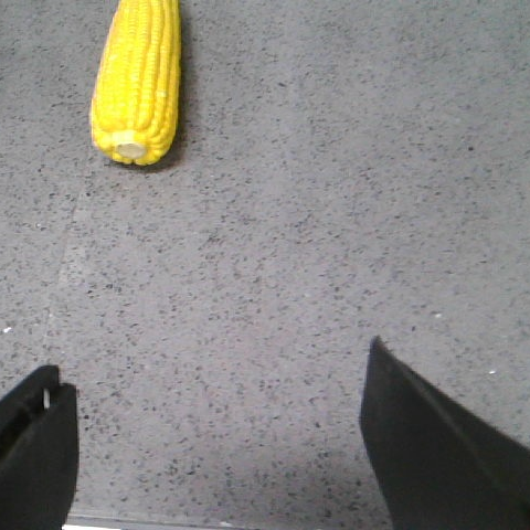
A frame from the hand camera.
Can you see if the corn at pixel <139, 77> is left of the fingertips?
Yep.

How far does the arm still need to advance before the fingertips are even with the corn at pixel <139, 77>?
About 0.235 meters, forward only.

